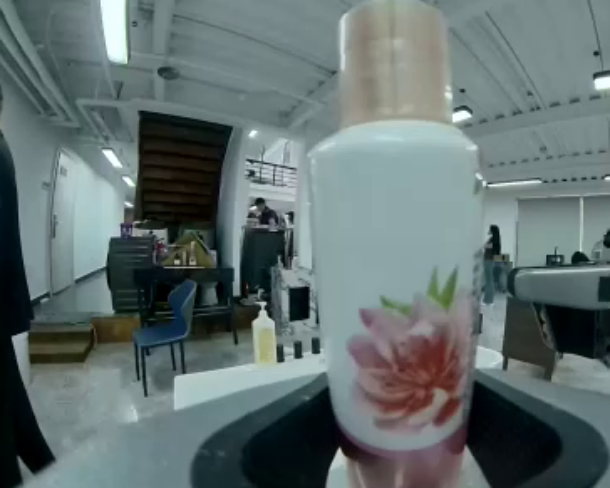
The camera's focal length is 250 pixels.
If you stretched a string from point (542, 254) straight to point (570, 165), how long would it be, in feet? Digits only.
7.9
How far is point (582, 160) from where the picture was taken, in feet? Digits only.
8.2
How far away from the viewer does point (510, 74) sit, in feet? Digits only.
5.3
